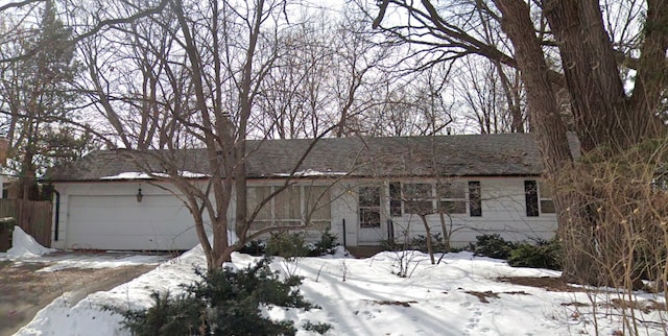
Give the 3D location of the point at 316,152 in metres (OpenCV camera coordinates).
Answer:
(-0.64, -0.56, 16.19)

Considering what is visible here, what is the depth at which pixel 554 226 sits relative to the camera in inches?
554

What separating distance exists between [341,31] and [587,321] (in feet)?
22.7

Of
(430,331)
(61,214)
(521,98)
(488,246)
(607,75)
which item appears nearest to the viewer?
(430,331)

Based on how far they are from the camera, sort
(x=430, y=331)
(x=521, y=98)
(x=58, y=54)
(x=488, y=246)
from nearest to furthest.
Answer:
(x=430, y=331) → (x=58, y=54) → (x=488, y=246) → (x=521, y=98)

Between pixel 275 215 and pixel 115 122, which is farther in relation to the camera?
pixel 275 215

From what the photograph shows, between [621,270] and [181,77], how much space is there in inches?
276

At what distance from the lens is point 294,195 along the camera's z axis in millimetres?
14852

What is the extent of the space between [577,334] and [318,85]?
5939 millimetres

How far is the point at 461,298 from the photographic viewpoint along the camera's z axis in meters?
6.17

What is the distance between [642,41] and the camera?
7148 millimetres

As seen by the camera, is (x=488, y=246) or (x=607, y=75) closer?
(x=607, y=75)

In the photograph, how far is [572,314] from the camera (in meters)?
5.32

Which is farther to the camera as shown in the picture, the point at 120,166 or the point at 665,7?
the point at 120,166

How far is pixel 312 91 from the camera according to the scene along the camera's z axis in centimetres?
802

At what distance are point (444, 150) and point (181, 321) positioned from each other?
41.7 feet

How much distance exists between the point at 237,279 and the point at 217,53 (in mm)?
3556

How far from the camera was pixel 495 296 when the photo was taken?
20.4ft

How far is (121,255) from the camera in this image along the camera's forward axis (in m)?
13.9

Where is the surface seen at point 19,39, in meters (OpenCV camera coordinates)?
(-4.11, -1.68, 5.73)

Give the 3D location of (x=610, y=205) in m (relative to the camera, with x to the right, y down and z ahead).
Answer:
(2.62, 0.35, 4.17)

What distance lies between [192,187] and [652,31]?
23.7ft

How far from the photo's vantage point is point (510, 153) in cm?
1510
